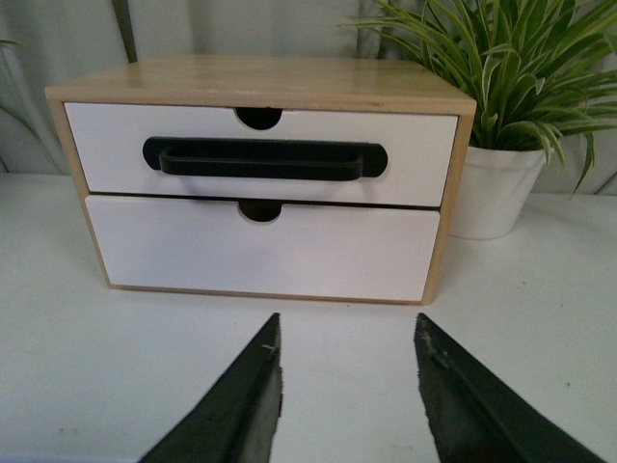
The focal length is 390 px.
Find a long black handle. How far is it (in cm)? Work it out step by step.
Location: (260, 158)
Edges: (143, 155), (386, 163)
Span in the image = √((386 - 143)² + (163 - 155)²) = 243 px
Physical span ≈ 20.3 cm
Distance from the camera = focal length × physical span / span in the image = 390 × 20.3 / 243 = 32.6 cm
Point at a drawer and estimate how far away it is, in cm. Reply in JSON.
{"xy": [410, 154], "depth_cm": 31.3}
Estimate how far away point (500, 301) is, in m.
0.41
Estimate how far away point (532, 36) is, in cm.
38.9
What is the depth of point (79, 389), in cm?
30.8
